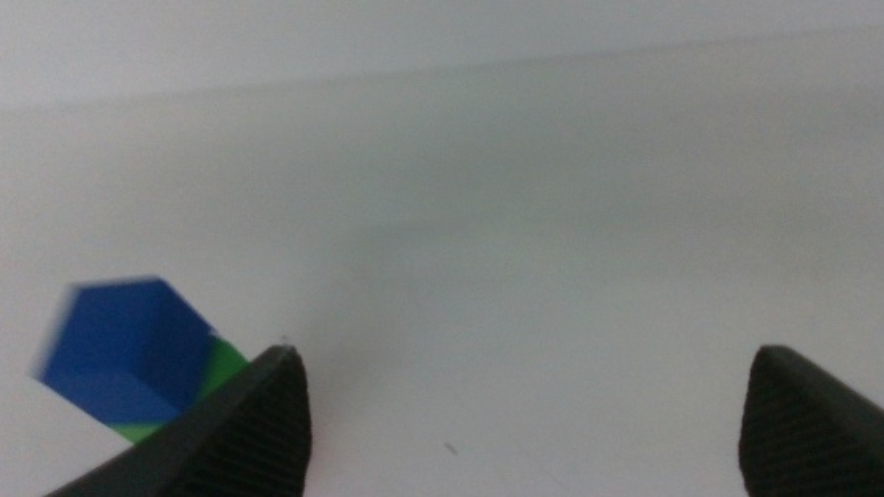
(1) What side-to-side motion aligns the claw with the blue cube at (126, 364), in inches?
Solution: left 6.6 inches
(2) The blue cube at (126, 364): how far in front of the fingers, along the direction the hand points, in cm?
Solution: 17.5 centimetres
